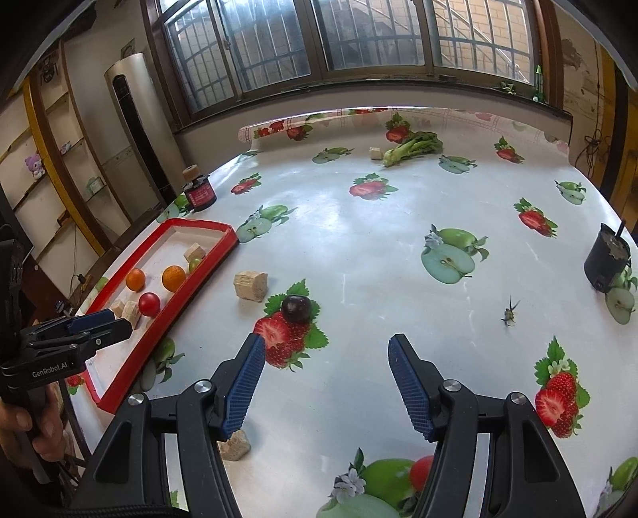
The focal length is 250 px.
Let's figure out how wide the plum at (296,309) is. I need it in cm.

2.8 cm

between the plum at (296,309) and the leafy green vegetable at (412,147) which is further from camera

the leafy green vegetable

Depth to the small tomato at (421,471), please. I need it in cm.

10.6 cm

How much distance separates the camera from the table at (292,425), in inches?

6.3 in

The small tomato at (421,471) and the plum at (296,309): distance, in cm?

16.3 cm

